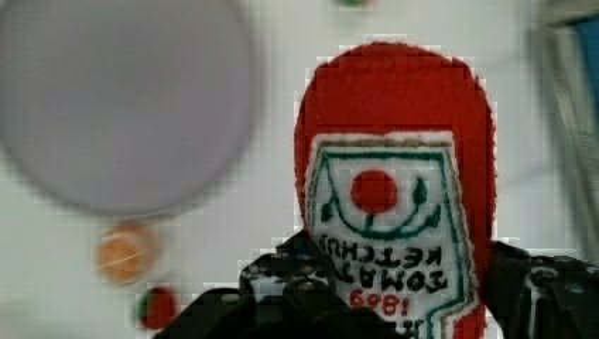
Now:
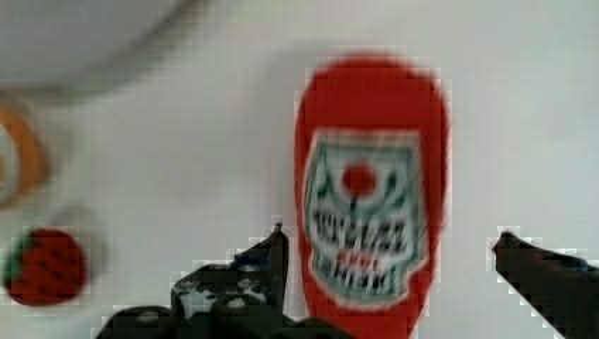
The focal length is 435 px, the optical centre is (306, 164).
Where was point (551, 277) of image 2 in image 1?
on the gripper
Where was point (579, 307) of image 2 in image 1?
on the gripper
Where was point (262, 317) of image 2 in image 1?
on the gripper
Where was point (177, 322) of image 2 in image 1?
on the gripper
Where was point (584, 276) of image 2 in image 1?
on the gripper
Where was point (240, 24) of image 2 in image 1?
[268, 20]
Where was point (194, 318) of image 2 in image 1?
on the gripper
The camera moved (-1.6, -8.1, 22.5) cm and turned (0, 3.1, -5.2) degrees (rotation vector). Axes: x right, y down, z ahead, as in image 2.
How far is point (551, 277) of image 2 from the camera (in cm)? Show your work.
In image 1: it moves with the camera, so can't triangulate
Depth by eye ≈ 13.4 cm
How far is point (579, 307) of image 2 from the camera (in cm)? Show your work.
In image 1: it moves with the camera, so can't triangulate
Depth by eye ≈ 12.0 cm
